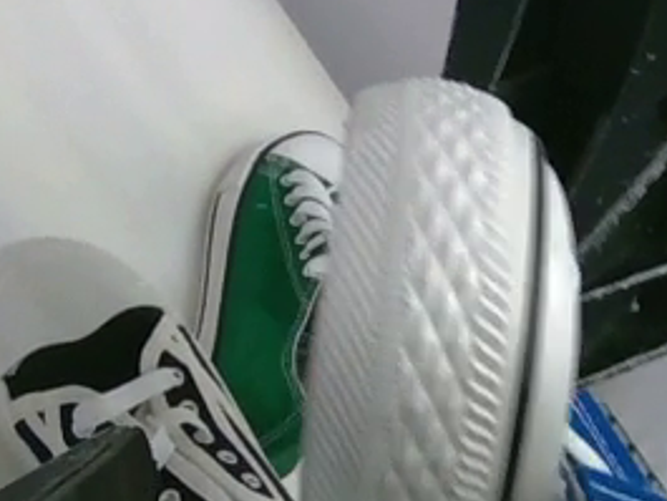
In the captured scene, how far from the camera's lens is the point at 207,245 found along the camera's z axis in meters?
0.56

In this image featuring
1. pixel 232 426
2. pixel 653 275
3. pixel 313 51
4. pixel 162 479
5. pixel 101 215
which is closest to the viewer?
pixel 653 275

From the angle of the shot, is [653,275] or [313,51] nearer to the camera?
[653,275]

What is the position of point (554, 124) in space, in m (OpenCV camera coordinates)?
(0.054, -0.030, 0.239)

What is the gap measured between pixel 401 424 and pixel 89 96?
48.7cm

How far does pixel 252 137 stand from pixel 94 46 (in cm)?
11.7

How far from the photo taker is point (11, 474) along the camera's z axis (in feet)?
1.32

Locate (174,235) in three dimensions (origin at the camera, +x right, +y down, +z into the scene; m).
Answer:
(-0.087, -0.007, 0.554)

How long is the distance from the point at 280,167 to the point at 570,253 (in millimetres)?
474

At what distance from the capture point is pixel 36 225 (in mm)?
491

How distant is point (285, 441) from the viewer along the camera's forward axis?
45.6 cm

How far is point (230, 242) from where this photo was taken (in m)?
0.55

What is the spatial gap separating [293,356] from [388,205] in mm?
377

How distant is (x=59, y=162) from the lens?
0.52 meters

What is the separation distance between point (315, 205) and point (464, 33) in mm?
333

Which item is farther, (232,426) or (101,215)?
(101,215)

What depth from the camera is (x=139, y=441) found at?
0.488ft

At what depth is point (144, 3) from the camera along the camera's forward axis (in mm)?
643

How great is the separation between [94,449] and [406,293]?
49mm

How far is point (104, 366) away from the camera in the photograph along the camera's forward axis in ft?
1.33

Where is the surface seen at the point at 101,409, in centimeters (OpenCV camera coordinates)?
(-8.9, 6.2, 38.3)

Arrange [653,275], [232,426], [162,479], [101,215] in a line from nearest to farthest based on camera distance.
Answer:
[653,275], [162,479], [232,426], [101,215]

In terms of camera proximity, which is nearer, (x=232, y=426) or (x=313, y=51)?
(x=232, y=426)
